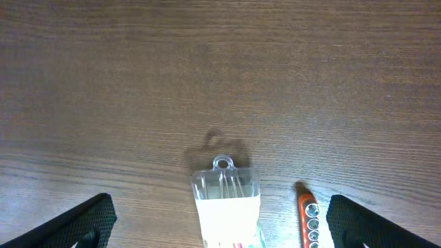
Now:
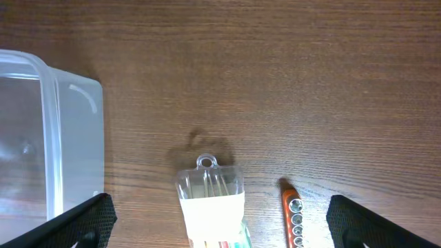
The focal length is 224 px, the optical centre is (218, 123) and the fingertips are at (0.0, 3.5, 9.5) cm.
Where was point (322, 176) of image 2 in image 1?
[339, 181]
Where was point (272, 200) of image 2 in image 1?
[288, 204]
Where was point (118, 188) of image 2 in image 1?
[135, 186]
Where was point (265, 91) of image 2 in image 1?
[283, 94]
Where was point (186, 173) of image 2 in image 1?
[202, 174]
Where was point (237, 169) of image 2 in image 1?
[253, 171]
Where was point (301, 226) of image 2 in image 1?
[317, 231]
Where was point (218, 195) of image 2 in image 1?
[234, 197]
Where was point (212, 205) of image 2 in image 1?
[228, 206]
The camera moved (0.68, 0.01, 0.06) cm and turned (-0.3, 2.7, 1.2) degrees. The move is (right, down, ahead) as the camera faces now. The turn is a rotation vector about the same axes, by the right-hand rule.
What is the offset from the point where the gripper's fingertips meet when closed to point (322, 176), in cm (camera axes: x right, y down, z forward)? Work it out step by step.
In image 1: (339, 181)
Lens distortion: small
Without the rotation = (339, 181) rotated by (0.3, -2.7, -1.2) degrees = (327, 176)
Parallax in x = 327 − 322 = 5 px, too small to triangulate
Depth by eye ≈ 25.2 cm
Right of the camera = (x − centre x) × depth ÷ focal length = (322 − 218) × 25.2 ÷ 224 = 11.7 cm
Down from the camera = (y − centre y) × depth ÷ focal length = (176 − 123) × 25.2 ÷ 224 = 6.0 cm
From the fingertips = (right, down, depth) − fingertips = (11.7, 6.0, 25.2) − (0.0, 3.5, 9.5) = (11.7, 2.5, 15.7) cm
If I closed now, would that point be between the fingertips? no
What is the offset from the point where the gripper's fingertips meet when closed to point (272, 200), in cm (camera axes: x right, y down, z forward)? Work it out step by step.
In image 1: (288, 204)
Lens distortion: small
Without the rotation = (288, 204) rotated by (0.3, -2.7, -1.2) degrees = (278, 200)
Parallax in x = 278 − 272 = 6 px, too small to triangulate
Depth by eye ≈ 25.8 cm
Right of the camera = (x − centre x) × depth ÷ focal length = (272 − 218) × 25.8 ÷ 224 = 6.2 cm
Down from the camera = (y − centre y) × depth ÷ focal length = (200 − 123) × 25.8 ÷ 224 = 8.9 cm
From the fingertips = (right, down, depth) − fingertips = (6.2, 8.9, 25.8) − (0.0, 3.5, 9.5) = (6.2, 5.4, 16.3) cm
If I closed now, would that point be between the fingertips? no
